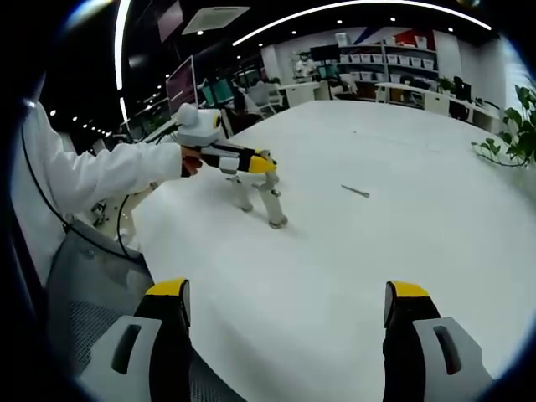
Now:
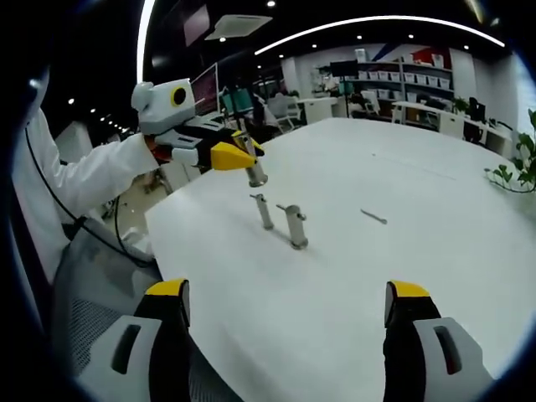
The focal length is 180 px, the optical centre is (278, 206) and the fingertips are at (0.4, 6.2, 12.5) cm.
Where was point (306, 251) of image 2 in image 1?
[286, 230]
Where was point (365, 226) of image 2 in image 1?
[348, 202]
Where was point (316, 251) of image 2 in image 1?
[297, 230]
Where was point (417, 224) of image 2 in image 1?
[403, 198]
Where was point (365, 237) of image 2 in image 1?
[347, 212]
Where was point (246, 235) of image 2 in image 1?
[226, 219]
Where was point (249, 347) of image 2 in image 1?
[248, 334]
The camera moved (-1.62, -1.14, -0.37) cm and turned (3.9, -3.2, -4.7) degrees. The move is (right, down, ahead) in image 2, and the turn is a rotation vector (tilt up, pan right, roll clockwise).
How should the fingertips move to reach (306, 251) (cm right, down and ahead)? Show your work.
Same point in image 1: (286, 230)
Lens distortion: small
With the camera's turn undone = (286, 230) rotated by (-3.9, 3.2, 4.7) degrees = (294, 244)
Disparity in x = 294 - 306 = -12 px
Pixels from centre = 294 - 278 = 16 px
Depth = (focal length * move right - pixels from centre * move ahead) / disparity = (180 * (-1.62) - 16 * (-0.37)) / (-12) = (-291.6 - (-5.92)) / (-12) = -285.68 / (-12) = 23.8 cm
Right of the camera: about 3.8 cm
Down from the camera: about 6.1 cm
Offset = (right, down, depth) - fingertips = (3.8, 6.1, 23.8) - (0.4, 6.2, 12.5) = (3.4, -0.1, 11.3) cm
Between the fingers? no
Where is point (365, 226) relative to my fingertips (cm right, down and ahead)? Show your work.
Same point in image 1: (348, 202)
Lens distortion: small
With the camera's turn undone = (348, 202) rotated by (-3.9, 3.2, 4.7) degrees = (360, 221)
Disparity in x = 360 - 365 = -5 px, too small to triangulate
Estimated depth: about 25.6 cm
Right of the camera: about 13.6 cm
Down from the camera: about 3.1 cm
Offset = (right, down, depth) - fingertips = (13.6, 3.1, 25.6) - (0.4, 6.2, 12.5) = (13.2, -3.1, 13.1) cm
Between the fingers? no
